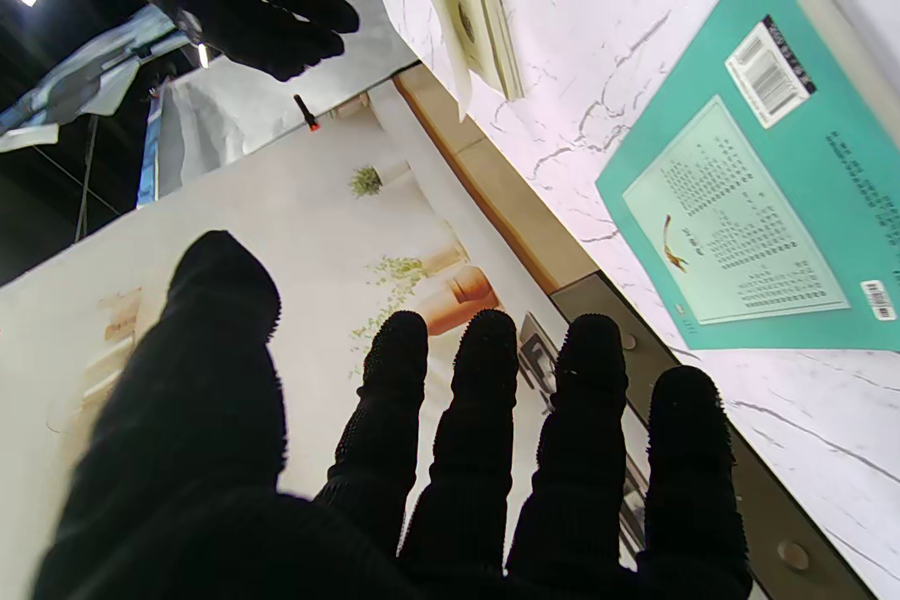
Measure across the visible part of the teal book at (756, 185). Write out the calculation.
True size: about 14.0 cm
Opposite edges: (680, 59), (854, 348)
Apparent size = sqrt((854 - 680)^2 + (348 - 59)^2) = 337 px
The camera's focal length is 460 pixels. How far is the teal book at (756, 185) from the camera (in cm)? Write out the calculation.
Depth = focal length * true size / apparent size = 460 * 14.0 / 337 = 19.1 cm
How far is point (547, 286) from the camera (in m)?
0.660
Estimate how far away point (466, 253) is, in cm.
74.7
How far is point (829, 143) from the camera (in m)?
0.149
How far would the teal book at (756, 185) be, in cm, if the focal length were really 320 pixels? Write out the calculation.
Depth = focal length * true size / apparent size = 320 * 14.0 / 337 = 13.3 cm
